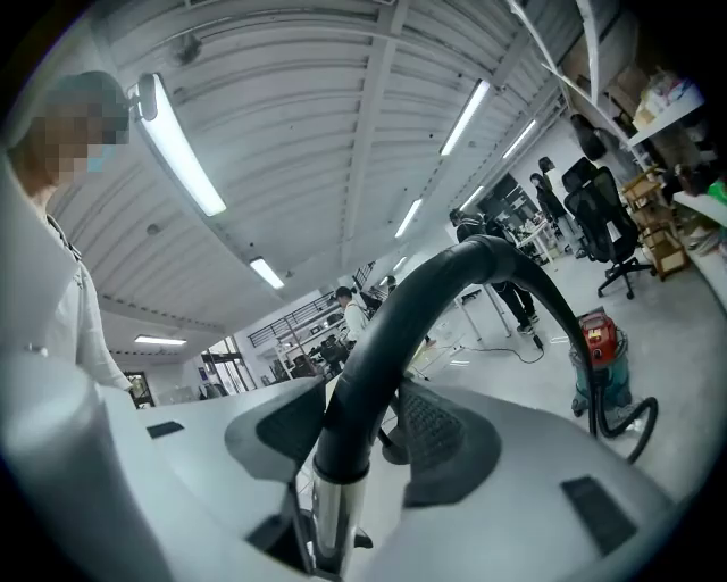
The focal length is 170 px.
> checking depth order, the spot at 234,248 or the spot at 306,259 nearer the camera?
the spot at 234,248
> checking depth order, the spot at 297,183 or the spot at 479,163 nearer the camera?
the spot at 297,183
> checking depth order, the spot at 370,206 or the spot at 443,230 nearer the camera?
the spot at 370,206
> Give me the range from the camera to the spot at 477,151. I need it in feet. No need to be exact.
9 ft
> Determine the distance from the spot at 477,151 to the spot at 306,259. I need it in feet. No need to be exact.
15 ft
